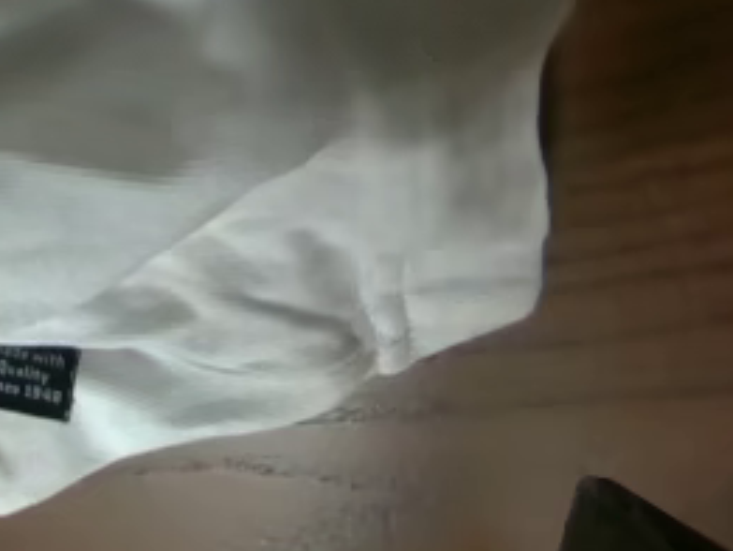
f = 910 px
Looking through the camera, the surface at x=703, y=369 is about 15.5 cm away.
Measured from the camera, the surface at x=436, y=282 is 12.9 cm away.
Of the surface at x=436, y=49 and the surface at x=546, y=116, the more remote from the camera is the surface at x=546, y=116.
Relative to the camera, the surface at x=622, y=21 sits at a depth of 12.3 cm.
Given the surface at x=490, y=12 and the surface at x=60, y=482, the farther one from the lens is the surface at x=60, y=482.
Straight-line distance, the surface at x=546, y=116 to the surface at x=436, y=49: 4.5 cm.
The surface at x=436, y=282 and the surface at x=622, y=21 are 4.1 cm apart.
